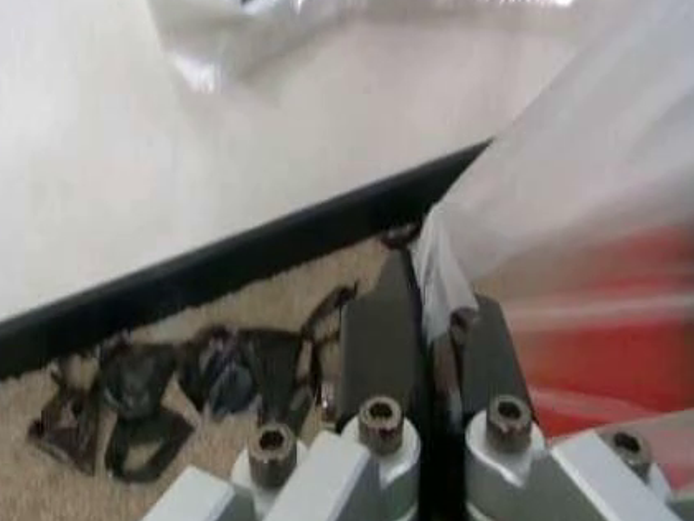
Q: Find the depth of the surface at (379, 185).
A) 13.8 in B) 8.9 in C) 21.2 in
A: C
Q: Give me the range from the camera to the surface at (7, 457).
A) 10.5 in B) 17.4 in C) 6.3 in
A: B
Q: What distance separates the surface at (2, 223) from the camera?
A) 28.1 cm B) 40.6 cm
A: B
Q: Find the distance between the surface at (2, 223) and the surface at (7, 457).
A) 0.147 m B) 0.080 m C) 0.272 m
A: A
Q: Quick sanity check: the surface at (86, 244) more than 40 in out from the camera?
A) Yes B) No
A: B
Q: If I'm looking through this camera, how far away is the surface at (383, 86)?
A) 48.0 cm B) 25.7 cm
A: A
